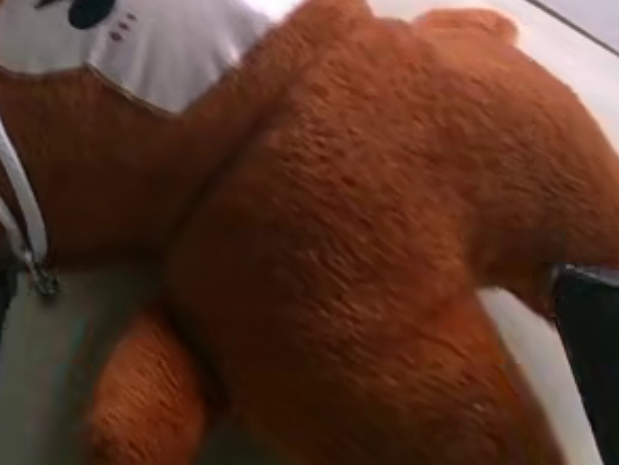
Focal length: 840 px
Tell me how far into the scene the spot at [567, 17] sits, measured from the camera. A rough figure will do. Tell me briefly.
The spot at [567, 17] has a depth from the camera of 0.18 metres.
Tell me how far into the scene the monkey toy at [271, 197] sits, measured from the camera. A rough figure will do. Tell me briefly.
The monkey toy at [271, 197] has a depth from the camera of 0.10 metres.
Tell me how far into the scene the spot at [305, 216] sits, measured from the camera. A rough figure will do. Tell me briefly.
The spot at [305, 216] has a depth from the camera of 0.10 metres.
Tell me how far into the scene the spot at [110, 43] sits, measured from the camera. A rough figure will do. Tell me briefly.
The spot at [110, 43] has a depth from the camera of 0.11 metres.
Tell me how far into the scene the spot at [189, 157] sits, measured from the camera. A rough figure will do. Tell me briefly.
The spot at [189, 157] has a depth from the camera of 0.11 metres.
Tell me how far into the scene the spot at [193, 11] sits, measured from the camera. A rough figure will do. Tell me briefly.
The spot at [193, 11] has a depth from the camera of 0.11 metres.
